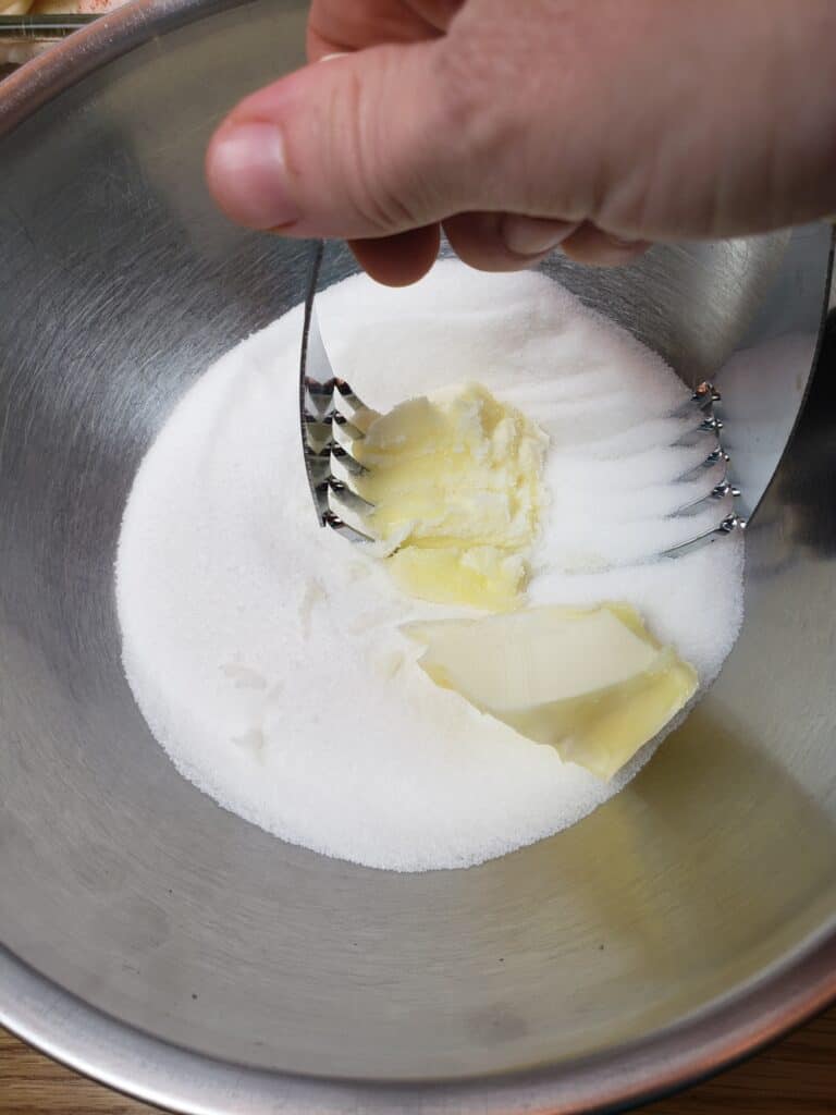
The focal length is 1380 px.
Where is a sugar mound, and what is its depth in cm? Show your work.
Pixel: (330, 613)
Edges: (192, 779), (634, 341)
Size in the image = sqrt((634 - 192)**2 + (779 - 341)**2) = 622 px
Real size ~ 14.0 cm
Distance = focal length * real size / size in the image = 1380 * 14.0 / 622 = 31.1 cm
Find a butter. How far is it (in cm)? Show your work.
Pixel: (563, 677)
Edges: (405, 630), (684, 703)
Size in the image = sqrt((684 - 405)**2 + (703 - 630)**2) = 288 px
Real size ~ 5.8 cm
Distance = focal length * real size / size in the image = 1380 * 5.8 / 288 = 27.8 cm
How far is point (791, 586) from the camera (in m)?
0.298
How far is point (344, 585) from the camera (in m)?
0.309
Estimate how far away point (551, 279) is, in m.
0.358
